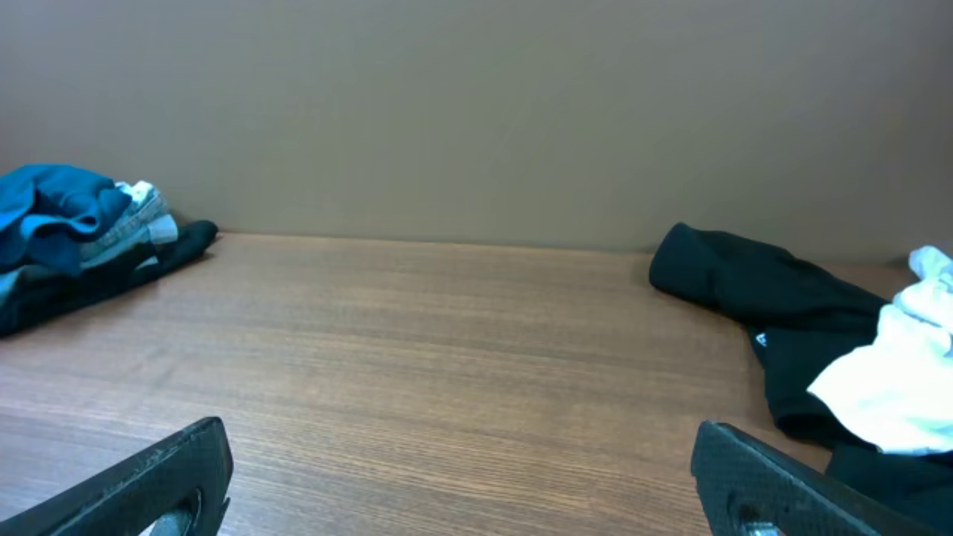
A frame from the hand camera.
**Question:** How far are you from the black garment seen at <801, 310>? Measure from the fingertips.
**Answer:** About 41.0 centimetres from the black garment seen at <801, 310>.

